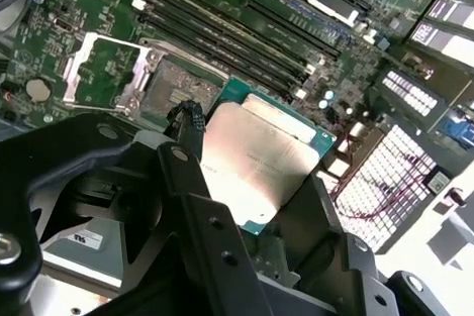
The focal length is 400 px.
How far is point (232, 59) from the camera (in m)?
0.34
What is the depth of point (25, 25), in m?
0.33
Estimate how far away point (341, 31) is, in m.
0.33
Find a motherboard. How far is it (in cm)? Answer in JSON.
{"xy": [132, 32], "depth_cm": 32.9}
